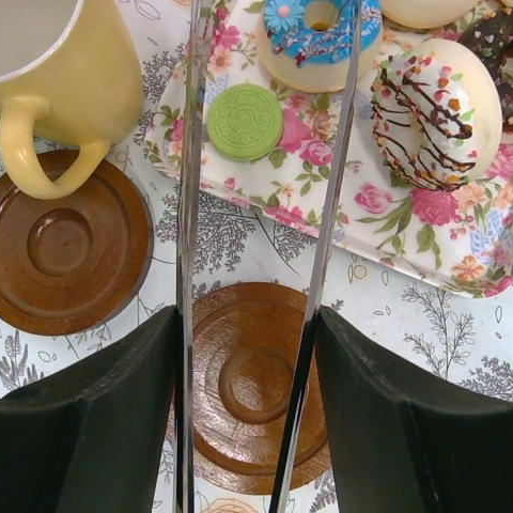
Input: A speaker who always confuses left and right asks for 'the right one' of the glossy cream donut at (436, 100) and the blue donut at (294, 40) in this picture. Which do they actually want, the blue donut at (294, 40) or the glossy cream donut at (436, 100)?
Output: the blue donut
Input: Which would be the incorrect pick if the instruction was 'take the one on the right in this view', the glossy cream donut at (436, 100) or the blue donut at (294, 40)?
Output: the blue donut
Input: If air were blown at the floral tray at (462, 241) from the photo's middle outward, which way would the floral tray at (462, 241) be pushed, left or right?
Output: right
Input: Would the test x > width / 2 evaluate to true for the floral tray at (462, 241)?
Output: yes
